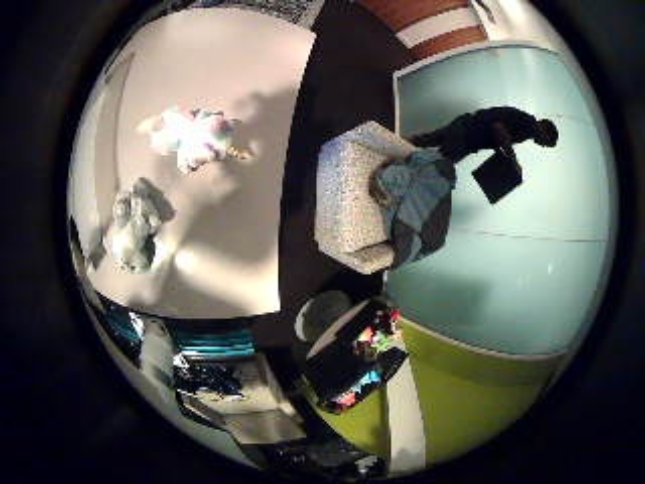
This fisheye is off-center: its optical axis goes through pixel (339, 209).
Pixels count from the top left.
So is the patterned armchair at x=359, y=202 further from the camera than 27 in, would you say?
Yes.

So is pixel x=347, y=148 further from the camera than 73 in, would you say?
No.

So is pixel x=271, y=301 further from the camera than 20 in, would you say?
No.

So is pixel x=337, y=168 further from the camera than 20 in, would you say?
Yes.

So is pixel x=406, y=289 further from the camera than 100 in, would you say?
No.

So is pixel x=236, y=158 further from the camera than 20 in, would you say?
No.

